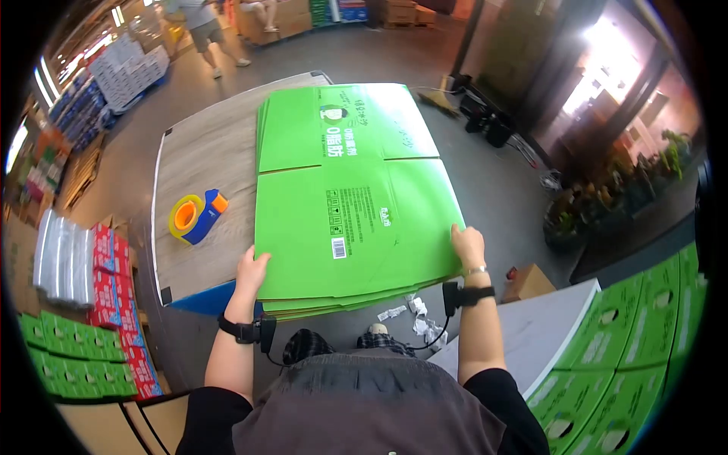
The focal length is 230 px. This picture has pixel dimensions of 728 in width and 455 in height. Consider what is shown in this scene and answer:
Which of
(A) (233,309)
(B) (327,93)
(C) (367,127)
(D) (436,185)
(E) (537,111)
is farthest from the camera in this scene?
(E) (537,111)

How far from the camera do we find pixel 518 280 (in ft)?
4.099

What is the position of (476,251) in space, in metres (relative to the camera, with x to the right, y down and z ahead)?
(0.225, 0.063, 0.405)

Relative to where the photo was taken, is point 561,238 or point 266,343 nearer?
point 266,343

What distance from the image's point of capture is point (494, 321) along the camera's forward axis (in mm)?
330

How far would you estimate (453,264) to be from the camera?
1.576 feet

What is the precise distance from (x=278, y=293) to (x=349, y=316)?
2.730 feet

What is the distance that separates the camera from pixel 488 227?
1622 mm

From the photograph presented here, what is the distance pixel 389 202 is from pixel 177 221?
0.527 m

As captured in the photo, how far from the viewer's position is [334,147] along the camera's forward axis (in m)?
0.578

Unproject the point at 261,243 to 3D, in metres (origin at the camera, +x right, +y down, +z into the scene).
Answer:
(-0.206, 0.052, 0.454)

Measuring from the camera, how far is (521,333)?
0.634m

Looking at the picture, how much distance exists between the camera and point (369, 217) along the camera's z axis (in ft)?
1.654

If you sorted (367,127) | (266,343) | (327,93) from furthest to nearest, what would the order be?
(327,93), (367,127), (266,343)

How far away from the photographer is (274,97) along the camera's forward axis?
0.666m

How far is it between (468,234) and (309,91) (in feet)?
2.148

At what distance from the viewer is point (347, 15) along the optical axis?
114.52 inches

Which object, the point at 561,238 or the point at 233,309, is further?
the point at 561,238

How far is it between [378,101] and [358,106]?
71 mm

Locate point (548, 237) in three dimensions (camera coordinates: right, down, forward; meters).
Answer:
(1.656, 0.160, 1.552)

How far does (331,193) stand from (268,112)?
36.7 centimetres

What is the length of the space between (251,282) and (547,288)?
5.518 feet

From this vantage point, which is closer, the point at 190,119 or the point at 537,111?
the point at 190,119
